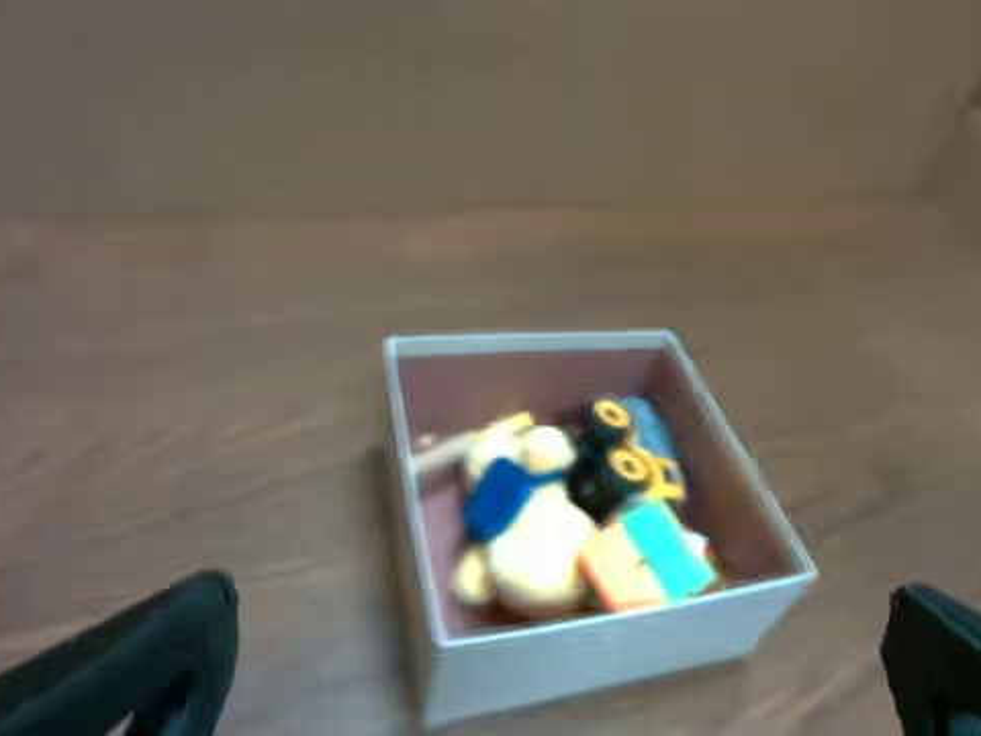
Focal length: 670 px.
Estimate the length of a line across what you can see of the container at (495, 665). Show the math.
Real span ≈ 20.8 cm
Edge pixels: (550, 334), (627, 682)
Span in pixels = √((627 - 550)² + (682 - 334)²) = 356 px
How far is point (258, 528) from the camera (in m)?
0.382
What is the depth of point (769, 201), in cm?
88.4
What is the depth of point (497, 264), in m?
0.633
